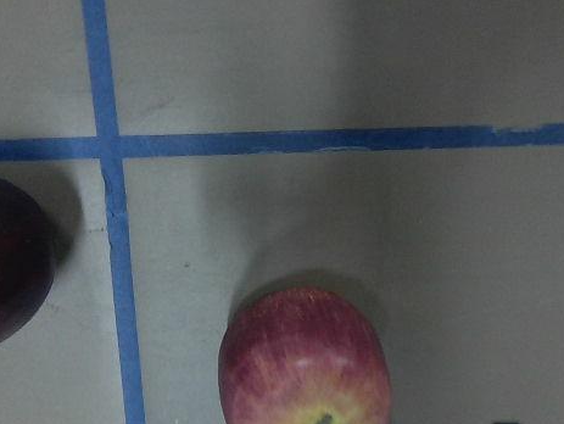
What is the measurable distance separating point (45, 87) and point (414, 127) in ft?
0.54

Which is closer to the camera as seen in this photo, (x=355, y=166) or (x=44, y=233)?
(x=44, y=233)

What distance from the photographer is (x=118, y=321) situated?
270 mm

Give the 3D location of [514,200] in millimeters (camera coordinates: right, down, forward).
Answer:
(108, -5, 265)

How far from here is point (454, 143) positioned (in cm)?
25.9

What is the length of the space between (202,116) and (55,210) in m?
0.08

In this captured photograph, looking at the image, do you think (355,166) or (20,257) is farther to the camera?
(355,166)

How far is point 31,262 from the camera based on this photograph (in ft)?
0.73

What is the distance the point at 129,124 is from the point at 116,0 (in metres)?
0.05

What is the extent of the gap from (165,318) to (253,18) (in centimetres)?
14.4

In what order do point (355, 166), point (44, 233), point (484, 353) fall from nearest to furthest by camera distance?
point (44, 233), point (355, 166), point (484, 353)

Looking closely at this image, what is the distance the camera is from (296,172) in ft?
0.85

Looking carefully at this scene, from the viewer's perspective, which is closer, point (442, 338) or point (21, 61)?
point (21, 61)

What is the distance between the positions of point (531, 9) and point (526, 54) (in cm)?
1.9

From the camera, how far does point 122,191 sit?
0.26m

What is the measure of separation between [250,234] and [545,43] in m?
0.15

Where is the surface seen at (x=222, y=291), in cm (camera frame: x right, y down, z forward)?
(-2.9, 3.8, 27.0)

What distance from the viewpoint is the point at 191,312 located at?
27.1cm

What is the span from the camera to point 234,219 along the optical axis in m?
0.26

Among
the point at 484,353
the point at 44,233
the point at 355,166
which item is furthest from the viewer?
the point at 484,353

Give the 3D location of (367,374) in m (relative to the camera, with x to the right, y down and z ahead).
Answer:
(0.033, 0.063, 0.219)

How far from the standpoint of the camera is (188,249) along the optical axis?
264 millimetres

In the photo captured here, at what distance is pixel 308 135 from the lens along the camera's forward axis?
255mm
